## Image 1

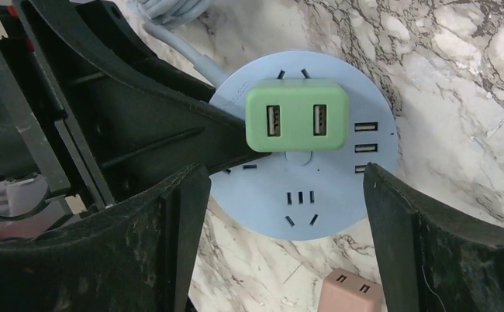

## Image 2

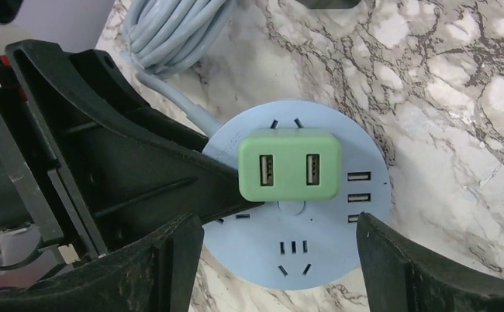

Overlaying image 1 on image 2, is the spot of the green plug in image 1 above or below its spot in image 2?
above

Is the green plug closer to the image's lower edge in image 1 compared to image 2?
no

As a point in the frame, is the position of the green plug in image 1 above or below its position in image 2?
above

